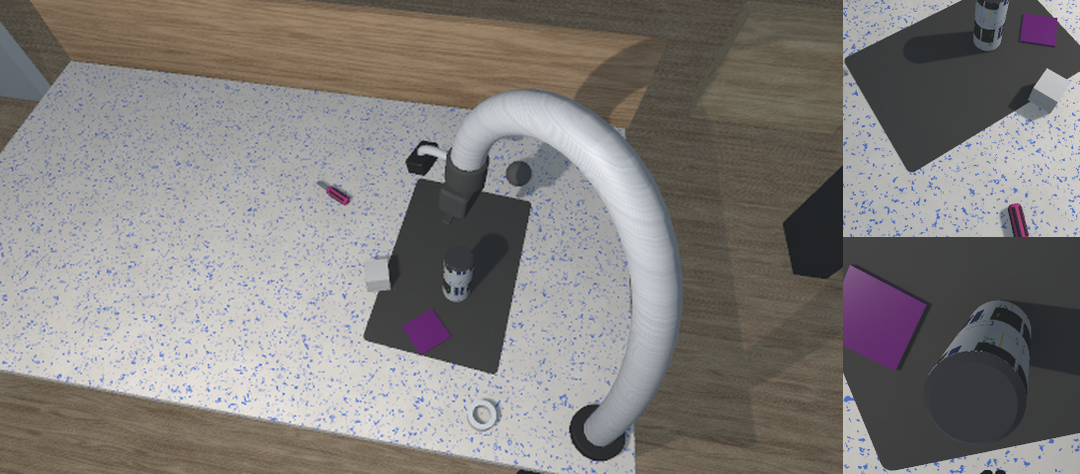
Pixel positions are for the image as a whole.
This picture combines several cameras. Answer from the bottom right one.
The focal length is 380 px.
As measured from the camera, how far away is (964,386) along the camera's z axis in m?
0.19

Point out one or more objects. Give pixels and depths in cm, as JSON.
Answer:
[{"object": "can", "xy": [983, 377], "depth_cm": 18.6}, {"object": "tile", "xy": [874, 318], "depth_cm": 32.9}]

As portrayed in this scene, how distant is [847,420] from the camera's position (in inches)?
14.78

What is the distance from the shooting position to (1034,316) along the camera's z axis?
30.5cm

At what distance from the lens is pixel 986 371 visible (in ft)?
0.61
